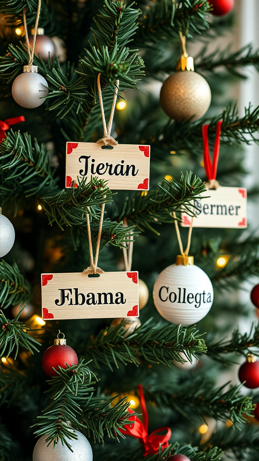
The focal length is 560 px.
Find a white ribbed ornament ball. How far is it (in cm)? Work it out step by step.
Position in the image: (183, 292)
Edge pixels: (181, 256), (184, 324)
Span in pixels = sqrt((184 - 181)**2 + (324 - 256)**2) = 68 px
Real span ~ 8.9 cm
Distance from the camera = focal length * real span / span in pixels = 560 * 8.9 / 68 = 73.3 cm
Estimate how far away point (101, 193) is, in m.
0.607
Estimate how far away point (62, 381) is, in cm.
62.9
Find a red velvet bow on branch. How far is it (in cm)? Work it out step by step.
Position in the image: (143, 428)
Edge pixels: (138, 386), (158, 452)
Span in pixels = sqrt((158 - 138)**2 + (452 - 386)**2) = 69 px
Real span ~ 8.9 cm
Distance from the camera = focal length * real span / span in pixels = 560 * 8.9 / 69 = 72.2 cm
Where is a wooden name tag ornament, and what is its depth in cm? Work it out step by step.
Position in the image: (109, 158)
Edge pixels: (67, 142), (148, 177)
Span in pixels = sqrt((148 - 67)**2 + (177 - 142)**2) = 88 px
Real span ~ 10.6 cm
Distance from the camera = focal length * real span / span in pixels = 560 * 10.6 / 88 = 67.5 cm
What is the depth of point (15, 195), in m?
0.723
